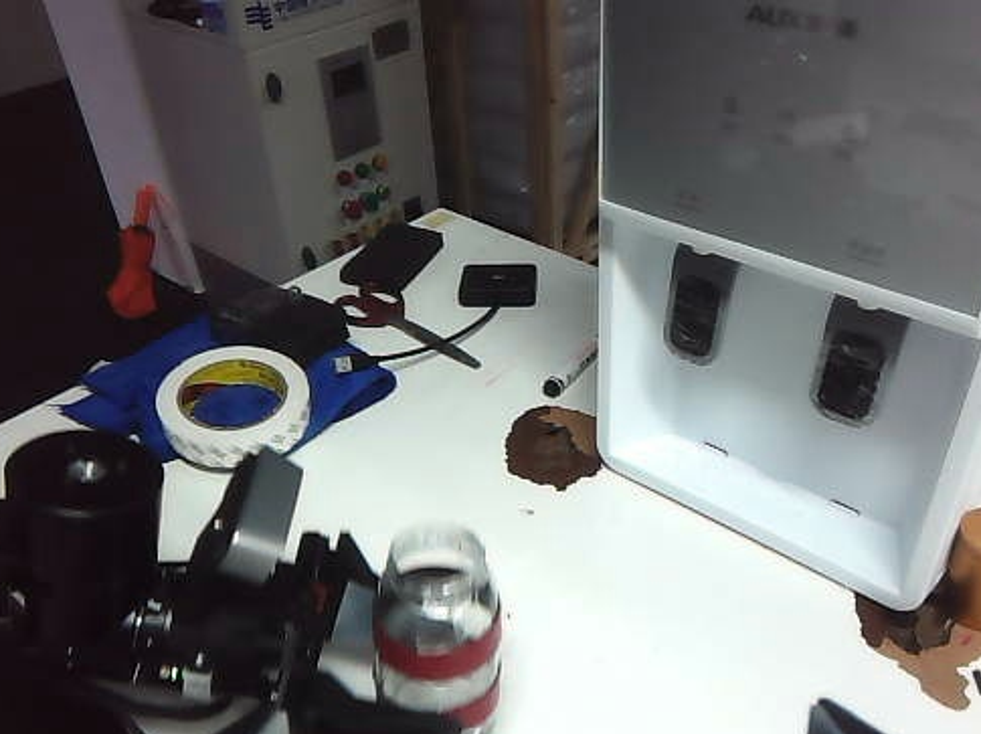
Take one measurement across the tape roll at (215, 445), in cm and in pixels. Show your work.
Physical size ≈ 11.2 cm
Opposite edges: (161, 426), (307, 383)
Size in the image = sqrt((307 - 161)^2 + (426 - 383)^2) = 152 px
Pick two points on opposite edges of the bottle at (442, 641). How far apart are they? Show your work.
Physical size ≈ 6.0 cm
Opposite edges: (375, 641), (498, 641)
Size in the image = 498 - 375 = 123 px
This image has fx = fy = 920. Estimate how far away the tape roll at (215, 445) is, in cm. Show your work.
Distance = focal length * physical size / size in the image = 920 * 11.2 / 152 = 67.8 cm
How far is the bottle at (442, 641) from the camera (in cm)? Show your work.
Distance = focal length * physical size / size in the image = 920 * 6.0 / 123 = 44.9 cm
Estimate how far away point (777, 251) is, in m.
0.49
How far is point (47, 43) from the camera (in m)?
3.56
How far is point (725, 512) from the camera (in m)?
0.64
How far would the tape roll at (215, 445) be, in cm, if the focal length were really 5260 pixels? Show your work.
Distance = focal length * physical size / size in the image = 5260 * 11.2 / 152 = 387.6 cm
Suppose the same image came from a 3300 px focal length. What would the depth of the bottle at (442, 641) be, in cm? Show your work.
Distance = focal length * physical size / size in the image = 3300 * 6.0 / 123 = 161.0 cm
